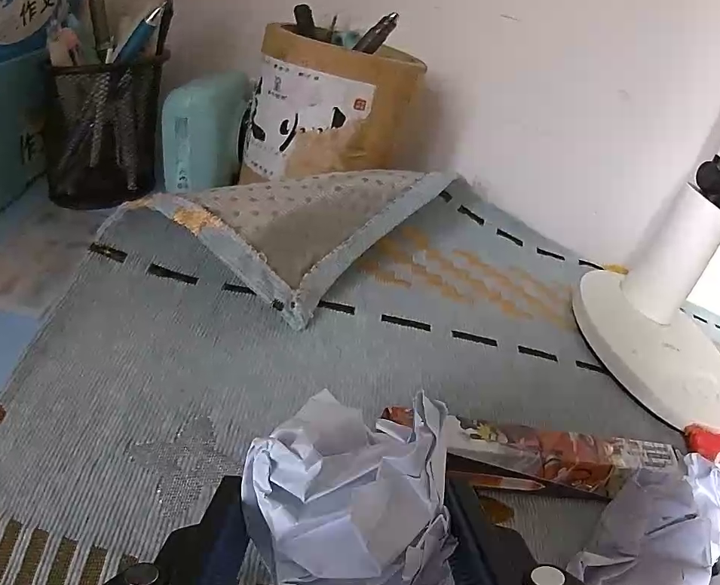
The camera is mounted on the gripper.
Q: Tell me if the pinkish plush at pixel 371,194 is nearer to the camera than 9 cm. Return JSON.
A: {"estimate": null}
Q: Point to a bamboo holder, then give the depth in cm. Return JSON.
A: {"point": [332, 106], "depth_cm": 22.2}
Q: At what distance from the camera does the crumpled white paper ball at pixel 354,529 appear (cm)? Return JSON.
A: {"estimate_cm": 7.7}
Q: What's the z-distance of the spot at pixel 583,225 from the camera (cm)? Return JSON.
A: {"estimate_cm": 34.7}
Q: Estimate the camera's range to the patterned mat at pixel 166,356. Answer in cm. Return JSON.
A: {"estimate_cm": 17.3}
Q: Give me the depth of the spot at pixel 454,56. Answer in cm. Return JSON.
A: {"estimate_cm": 28.3}
